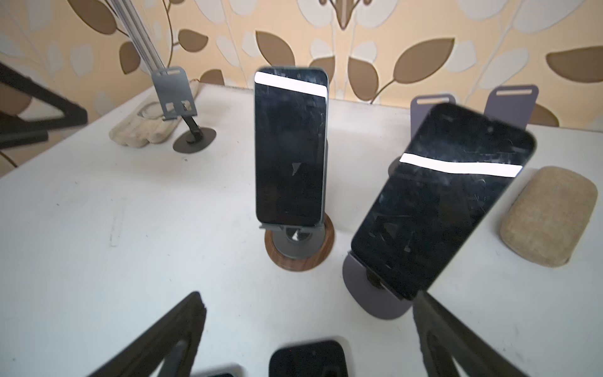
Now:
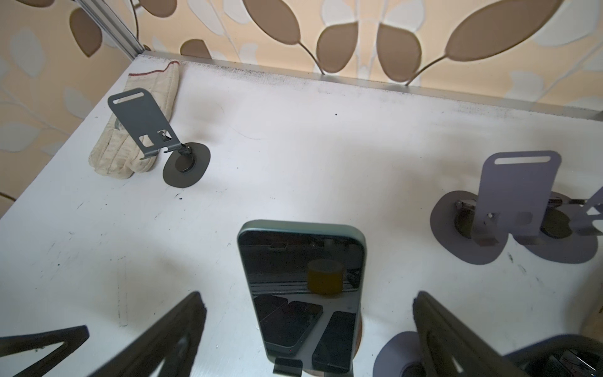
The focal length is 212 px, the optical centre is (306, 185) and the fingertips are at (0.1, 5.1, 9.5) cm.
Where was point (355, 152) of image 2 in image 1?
[333, 133]
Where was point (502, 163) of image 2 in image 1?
[421, 103]
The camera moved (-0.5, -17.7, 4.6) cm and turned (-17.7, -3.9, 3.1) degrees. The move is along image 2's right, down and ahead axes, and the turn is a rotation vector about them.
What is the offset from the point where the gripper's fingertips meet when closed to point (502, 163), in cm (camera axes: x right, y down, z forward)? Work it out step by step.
Match in image 1: (421, 103)
Lens distortion: small
Without the rotation = (421, 103) rotated by (17.7, 3.9, -3.1) degrees = (460, -1)
Parallax in y = -1 - 163 = -164 px
Pixels from centre = -1 - 185 = -186 px
Depth = (focal length · move down - pixels from centre · move ahead) / parallax = (212 · (-17.7) - (-186) · 4.6) / (-164) = (-3752.4 - (-855.6)) / (-164) = -2896.8 / (-164) = 17.7 cm
Right of the camera = (x - centre x) · depth / focal length = (502 - 306) · 17.7 / 212 = 16.4 cm
Down from the camera = (y - centre y) · depth / focal length = (163 - 185) · 17.7 / 212 = -1.8 cm
From the fingertips = (right, down, depth) - fingertips = (16.4, -1.8, 17.7) - (0.1, 5.1, 9.5) = (16.3, -6.9, 8.2) cm
Between the fingers? no
